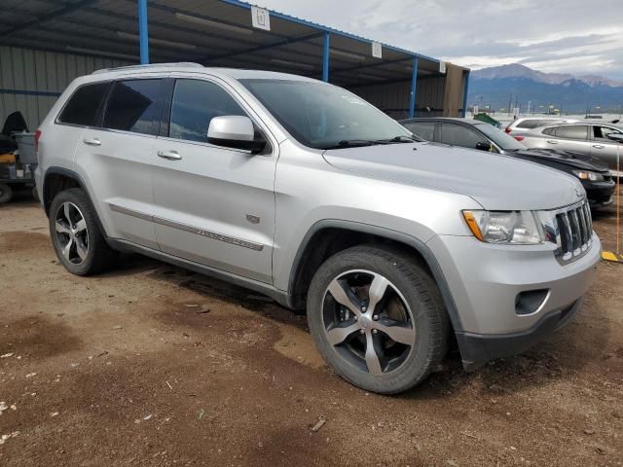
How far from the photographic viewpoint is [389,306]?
2.63m

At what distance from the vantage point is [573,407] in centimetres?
266

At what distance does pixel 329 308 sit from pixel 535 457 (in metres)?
1.23

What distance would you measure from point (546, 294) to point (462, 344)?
467 mm

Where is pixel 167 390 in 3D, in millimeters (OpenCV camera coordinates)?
(-784, 859, 2723)

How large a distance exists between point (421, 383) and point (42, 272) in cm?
372

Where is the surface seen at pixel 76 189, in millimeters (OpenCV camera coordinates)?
(-2066, -389, 4379)

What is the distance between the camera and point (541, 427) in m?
2.48

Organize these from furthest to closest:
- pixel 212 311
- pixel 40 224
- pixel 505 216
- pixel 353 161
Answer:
pixel 40 224
pixel 212 311
pixel 353 161
pixel 505 216

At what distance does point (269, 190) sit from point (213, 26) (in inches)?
473

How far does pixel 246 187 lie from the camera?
307 cm

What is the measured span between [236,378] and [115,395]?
647mm

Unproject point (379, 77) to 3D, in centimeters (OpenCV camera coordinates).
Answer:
(323, -746, 2380)

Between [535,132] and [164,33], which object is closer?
[535,132]

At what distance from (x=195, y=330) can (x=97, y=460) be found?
139 cm

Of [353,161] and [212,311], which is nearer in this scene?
[353,161]

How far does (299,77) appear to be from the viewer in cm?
391

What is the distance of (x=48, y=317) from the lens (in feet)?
12.1

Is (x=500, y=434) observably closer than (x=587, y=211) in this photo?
Yes

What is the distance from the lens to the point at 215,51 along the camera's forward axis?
17297 mm

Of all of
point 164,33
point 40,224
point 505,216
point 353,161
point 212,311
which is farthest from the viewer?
point 164,33

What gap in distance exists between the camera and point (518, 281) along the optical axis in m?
2.27

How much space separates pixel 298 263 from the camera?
2883 mm
